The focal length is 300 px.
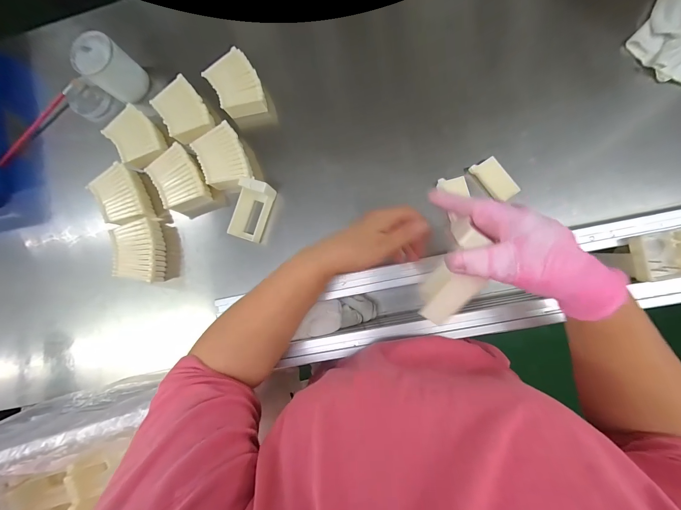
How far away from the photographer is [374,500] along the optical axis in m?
0.172

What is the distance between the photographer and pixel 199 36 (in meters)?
1.856

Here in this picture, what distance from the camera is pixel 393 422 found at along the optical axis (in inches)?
8.38

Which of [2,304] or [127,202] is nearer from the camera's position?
[127,202]

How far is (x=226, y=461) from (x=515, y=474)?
18.6 centimetres

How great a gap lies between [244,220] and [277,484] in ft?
1.405

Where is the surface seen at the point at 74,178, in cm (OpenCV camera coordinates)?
(-66.9, -19.4, 74.3)

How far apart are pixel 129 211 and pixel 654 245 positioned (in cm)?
77.1

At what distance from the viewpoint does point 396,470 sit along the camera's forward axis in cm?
18.6

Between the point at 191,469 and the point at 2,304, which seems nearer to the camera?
the point at 191,469

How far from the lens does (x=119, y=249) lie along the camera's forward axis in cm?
53.8

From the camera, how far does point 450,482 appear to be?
7.16 inches

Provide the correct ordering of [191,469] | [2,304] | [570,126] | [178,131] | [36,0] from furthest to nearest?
1. [36,0]
2. [2,304]
3. [178,131]
4. [570,126]
5. [191,469]

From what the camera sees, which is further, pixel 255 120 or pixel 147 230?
pixel 255 120

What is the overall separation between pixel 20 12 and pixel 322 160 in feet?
5.308

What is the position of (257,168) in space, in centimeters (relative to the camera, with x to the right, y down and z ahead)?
(-16.5, -17.2, 59.0)

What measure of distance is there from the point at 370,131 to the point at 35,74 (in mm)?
884

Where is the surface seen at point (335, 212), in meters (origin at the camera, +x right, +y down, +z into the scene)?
(-0.009, -0.078, 0.546)

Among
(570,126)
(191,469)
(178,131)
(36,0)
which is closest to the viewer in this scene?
(191,469)

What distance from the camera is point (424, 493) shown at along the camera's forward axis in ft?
0.580

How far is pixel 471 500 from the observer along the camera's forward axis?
17.4 cm

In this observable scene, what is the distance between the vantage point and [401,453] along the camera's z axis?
0.640 feet

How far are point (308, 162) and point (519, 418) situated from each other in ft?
1.582
